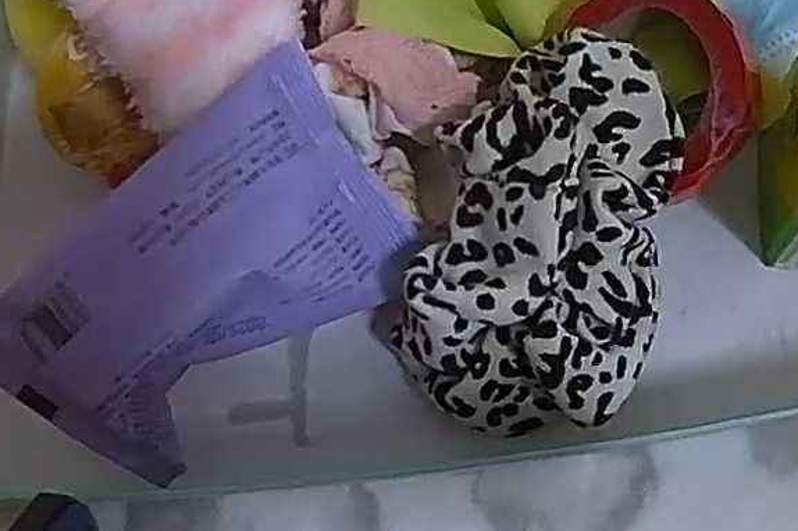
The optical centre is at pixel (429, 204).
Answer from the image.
What is the position of the purple packet in cm, measured from the camera along the axes x right, y down, z forward?
=> (-4.8, -0.1, 16.9)
pos of the spotted scrunchie relative to cam, x right, y down, z forward, in cm
=> (1.9, -0.1, 16.7)
